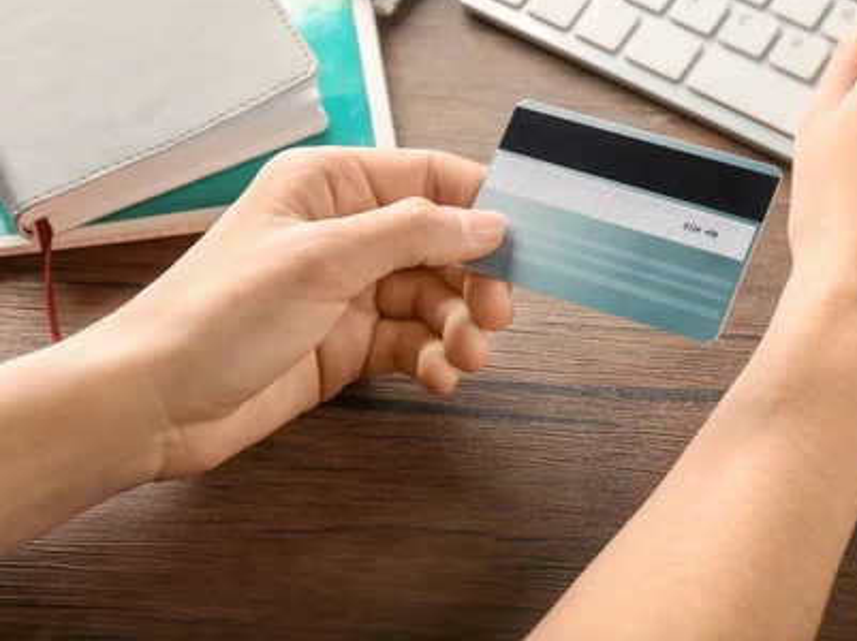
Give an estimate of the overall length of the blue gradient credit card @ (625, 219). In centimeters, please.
About 8.3 cm

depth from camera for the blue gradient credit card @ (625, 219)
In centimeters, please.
About 55.0 cm

